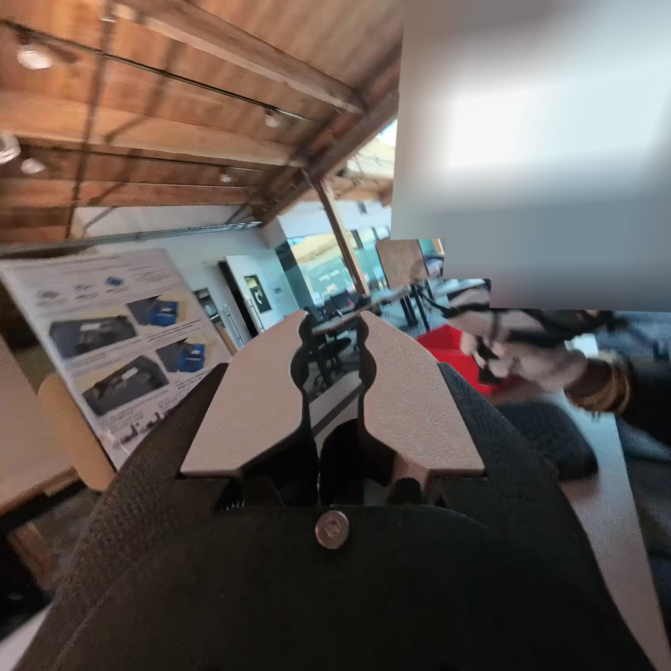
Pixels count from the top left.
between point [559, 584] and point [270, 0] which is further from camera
It's point [270, 0].
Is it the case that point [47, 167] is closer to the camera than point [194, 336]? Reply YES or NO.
NO
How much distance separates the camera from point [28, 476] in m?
Depth: 1.4 m.
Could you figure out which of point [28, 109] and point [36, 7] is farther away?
It's point [28, 109].
